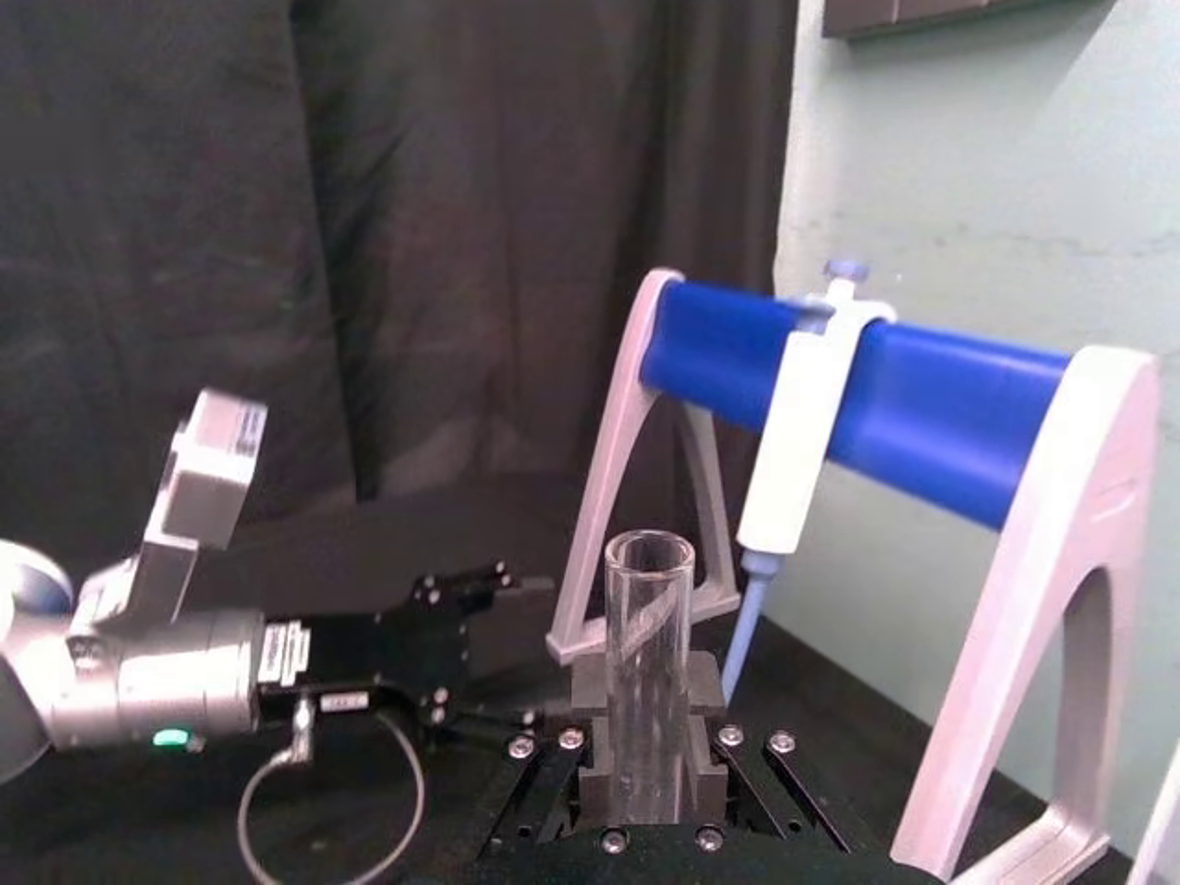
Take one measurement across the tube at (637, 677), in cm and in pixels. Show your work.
Physical span: about 1.5 cm
Opposite edges: (607, 677), (686, 677)
Span in pixels = 686 - 607 = 79 px
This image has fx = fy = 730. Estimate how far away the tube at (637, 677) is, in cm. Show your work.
Depth = focal length * physical span / span in pixels = 730 * 1.5 / 79 = 13.9 cm
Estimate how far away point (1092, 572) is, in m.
0.281
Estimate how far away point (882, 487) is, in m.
0.825
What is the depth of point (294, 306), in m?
0.679
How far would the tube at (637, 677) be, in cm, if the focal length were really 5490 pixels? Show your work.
Depth = focal length * physical span / span in pixels = 5490 * 1.5 / 79 = 104.2 cm
